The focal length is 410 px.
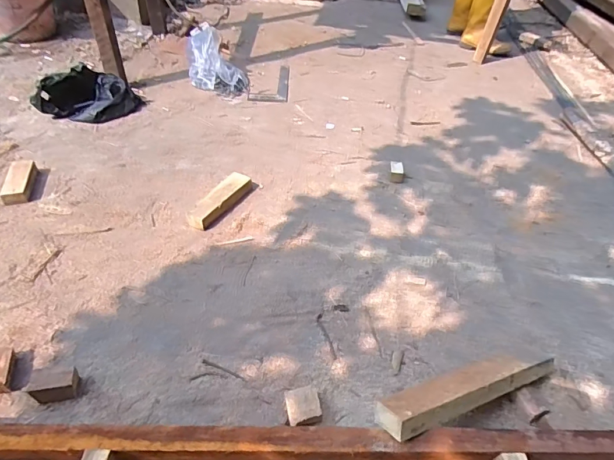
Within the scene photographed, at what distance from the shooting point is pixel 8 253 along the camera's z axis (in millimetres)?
933

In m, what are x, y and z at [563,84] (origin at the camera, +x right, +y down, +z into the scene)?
(1.167, -0.661, 1.863)

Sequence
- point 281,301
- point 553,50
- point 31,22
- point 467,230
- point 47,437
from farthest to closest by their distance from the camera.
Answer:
point 553,50, point 31,22, point 467,230, point 281,301, point 47,437

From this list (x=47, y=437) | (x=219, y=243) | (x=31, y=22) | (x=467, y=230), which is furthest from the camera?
(x=31, y=22)

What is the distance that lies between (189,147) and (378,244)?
67.9cm

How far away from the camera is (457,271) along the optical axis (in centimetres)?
102.5

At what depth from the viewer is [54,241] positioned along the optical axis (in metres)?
0.966

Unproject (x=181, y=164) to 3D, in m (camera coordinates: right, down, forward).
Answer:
(-0.379, -0.198, 1.238)

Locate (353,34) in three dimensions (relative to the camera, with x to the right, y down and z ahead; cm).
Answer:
(23.6, -99.9, 208.9)

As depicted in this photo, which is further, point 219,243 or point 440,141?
point 440,141

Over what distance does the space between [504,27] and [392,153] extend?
150.4 cm

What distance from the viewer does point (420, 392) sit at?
680 mm

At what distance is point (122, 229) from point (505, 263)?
0.984 m

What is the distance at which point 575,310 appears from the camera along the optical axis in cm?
97.0

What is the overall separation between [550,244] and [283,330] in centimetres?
78.4

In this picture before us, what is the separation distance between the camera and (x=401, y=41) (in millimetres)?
2068

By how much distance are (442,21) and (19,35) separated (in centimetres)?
204.2

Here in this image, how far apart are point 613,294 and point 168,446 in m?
1.046

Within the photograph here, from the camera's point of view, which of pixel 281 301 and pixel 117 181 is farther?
pixel 117 181

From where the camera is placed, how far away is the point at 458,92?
1674 millimetres

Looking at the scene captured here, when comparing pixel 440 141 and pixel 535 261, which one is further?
pixel 440 141

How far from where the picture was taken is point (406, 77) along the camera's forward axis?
5.777ft

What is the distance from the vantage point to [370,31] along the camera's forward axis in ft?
6.949
